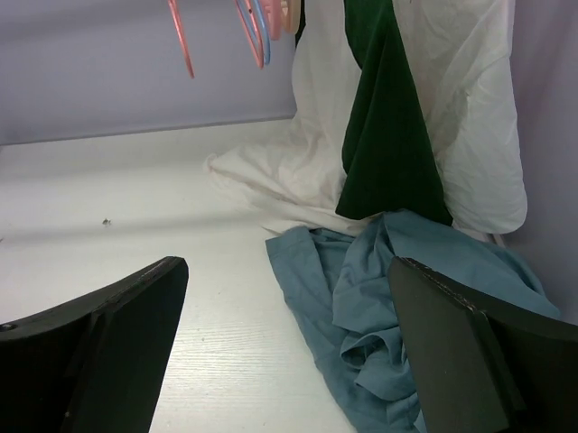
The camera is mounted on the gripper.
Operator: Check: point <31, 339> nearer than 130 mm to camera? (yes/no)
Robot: yes
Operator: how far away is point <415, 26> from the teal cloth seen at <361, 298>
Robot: 301 mm
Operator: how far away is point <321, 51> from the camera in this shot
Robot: 566 mm
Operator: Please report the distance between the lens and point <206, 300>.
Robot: 503 mm
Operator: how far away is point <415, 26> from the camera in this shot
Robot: 362 mm
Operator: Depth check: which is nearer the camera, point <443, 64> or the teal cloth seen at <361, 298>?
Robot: point <443, 64>
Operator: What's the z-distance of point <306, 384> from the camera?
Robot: 415 mm
